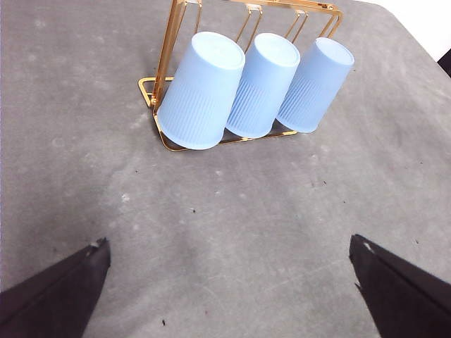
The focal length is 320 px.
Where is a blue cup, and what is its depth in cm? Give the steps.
Position in the image: (326, 63)
Edges: (290, 127), (337, 43)
Apparent span = sqrt((337 - 290)^2 + (127 - 43)^2) = 96 px
True span: about 12.0 cm
Depth = focal length * true span / apparent span = 320 * 12.0 / 96 = 40.0 cm
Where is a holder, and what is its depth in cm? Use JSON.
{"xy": [153, 96], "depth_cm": 41.8}
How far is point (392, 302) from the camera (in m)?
0.095
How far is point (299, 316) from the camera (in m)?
0.354
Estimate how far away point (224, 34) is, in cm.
59.9
